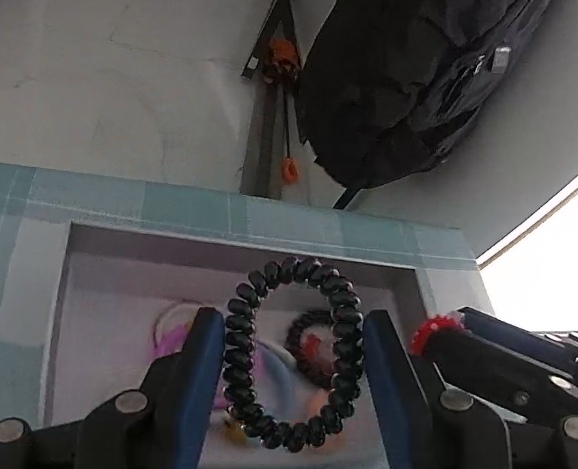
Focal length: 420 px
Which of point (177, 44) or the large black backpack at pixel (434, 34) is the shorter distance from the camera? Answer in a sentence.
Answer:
Looking at point (177, 44) and the large black backpack at pixel (434, 34), what sits nearer the lens is the large black backpack at pixel (434, 34).
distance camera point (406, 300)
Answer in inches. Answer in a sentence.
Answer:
The camera is separated from point (406, 300) by 8.9 inches.
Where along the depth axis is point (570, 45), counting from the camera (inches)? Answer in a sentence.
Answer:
In this image, the depth of point (570, 45) is roughly 13.4 inches.
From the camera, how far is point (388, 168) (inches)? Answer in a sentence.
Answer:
Looking through the camera, point (388, 168) is about 19.6 inches away.
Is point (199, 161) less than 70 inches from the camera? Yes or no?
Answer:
yes
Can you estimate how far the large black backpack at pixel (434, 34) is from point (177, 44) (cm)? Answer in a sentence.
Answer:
The large black backpack at pixel (434, 34) lies at a distance from point (177, 44) of about 87.5 centimeters.
